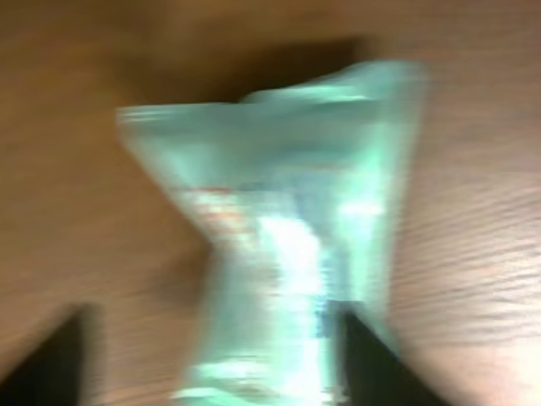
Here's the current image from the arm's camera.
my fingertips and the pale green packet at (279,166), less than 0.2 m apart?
Yes
